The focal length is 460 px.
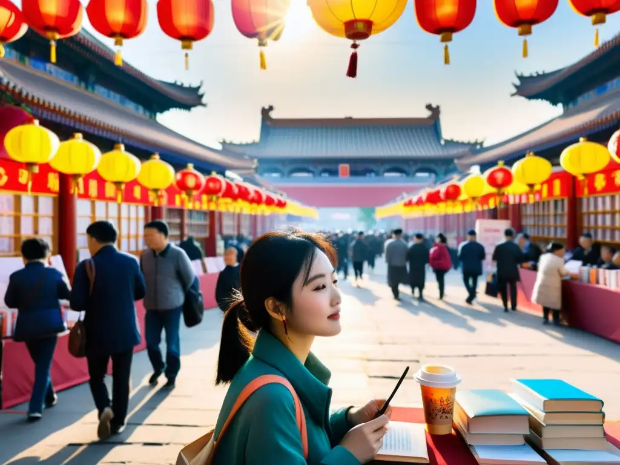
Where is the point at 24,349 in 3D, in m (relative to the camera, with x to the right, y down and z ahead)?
(-2.31, 0.95, 3.72)

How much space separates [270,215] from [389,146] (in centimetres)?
812

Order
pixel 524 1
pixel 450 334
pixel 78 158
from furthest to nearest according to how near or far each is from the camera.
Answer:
pixel 450 334
pixel 78 158
pixel 524 1

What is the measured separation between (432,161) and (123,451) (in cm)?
2449

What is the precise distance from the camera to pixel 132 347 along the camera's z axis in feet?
10.3

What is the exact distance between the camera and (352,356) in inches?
203

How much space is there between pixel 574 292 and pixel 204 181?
6.06 metres

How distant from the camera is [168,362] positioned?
13.5 ft

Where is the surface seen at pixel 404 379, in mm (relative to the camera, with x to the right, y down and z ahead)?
(912, 1419, 4422)

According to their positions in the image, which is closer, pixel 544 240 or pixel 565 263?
pixel 565 263

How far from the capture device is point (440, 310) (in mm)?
7902

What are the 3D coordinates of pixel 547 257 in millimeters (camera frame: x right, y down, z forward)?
(3407, 352, 6586)

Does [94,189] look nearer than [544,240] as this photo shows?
Yes

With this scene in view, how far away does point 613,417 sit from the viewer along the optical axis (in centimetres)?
342

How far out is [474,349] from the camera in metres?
5.34

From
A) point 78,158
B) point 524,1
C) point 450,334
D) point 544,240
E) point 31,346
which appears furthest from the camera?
point 544,240

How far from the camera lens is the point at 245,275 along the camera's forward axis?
1.13 metres

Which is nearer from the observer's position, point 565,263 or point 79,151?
point 79,151

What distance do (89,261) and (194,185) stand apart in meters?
4.70

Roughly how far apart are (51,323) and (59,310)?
0.39 feet

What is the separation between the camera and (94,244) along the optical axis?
3070mm

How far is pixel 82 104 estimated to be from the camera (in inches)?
336

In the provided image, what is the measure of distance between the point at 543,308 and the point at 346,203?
18.7 meters
